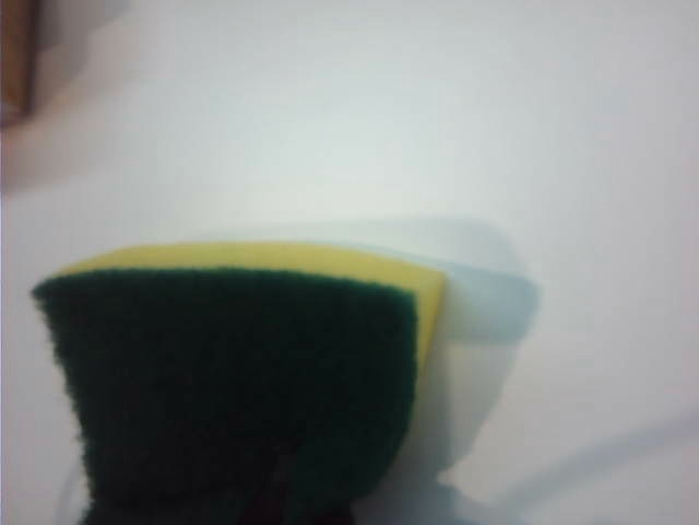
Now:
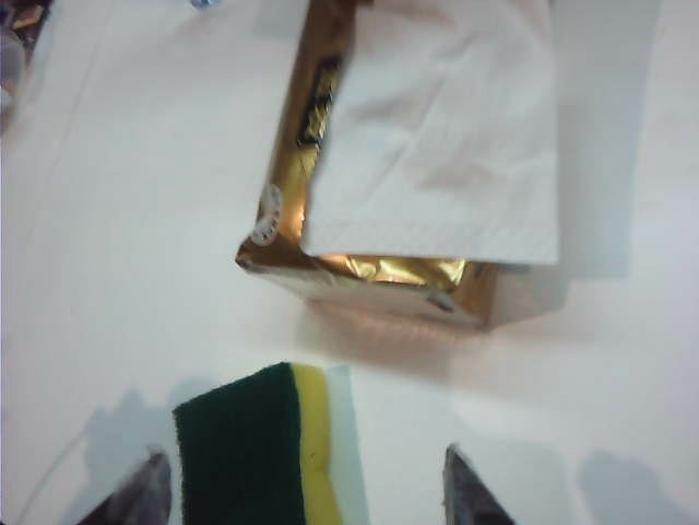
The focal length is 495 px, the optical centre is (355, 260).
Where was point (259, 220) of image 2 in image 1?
out of view
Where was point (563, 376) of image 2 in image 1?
[104, 126]
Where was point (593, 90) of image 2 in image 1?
out of view
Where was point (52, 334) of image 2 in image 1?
out of view
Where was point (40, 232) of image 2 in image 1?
out of view
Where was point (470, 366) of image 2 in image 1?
[36, 152]
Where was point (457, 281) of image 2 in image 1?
out of view
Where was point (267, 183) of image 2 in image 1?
out of view
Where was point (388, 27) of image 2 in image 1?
out of view
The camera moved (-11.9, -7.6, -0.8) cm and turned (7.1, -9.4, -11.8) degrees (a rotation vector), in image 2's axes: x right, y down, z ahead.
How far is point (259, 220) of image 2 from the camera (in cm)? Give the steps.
In image 1: out of view, so can't triangulate
Depth by eye ≈ 20.2 cm
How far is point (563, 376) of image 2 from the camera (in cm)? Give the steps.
In image 1: (104, 126)
Lens distortion: small
Without the rotation = (104, 126) rotated by (-7.1, 9.4, 11.8) degrees = (227, 160)
Shift in x = 227 - 563 = -336 px
Pixels from centre = 227 - 355 = -128 px
Depth = (focal length × move right - pixels from centre × move ahead) / shift = (495 × (-11.9) - (-128) × (-0.8)) / (-336) = (-5890.5 - 102.4) / (-336) = -5992.9 / (-336) = 17.8 cm
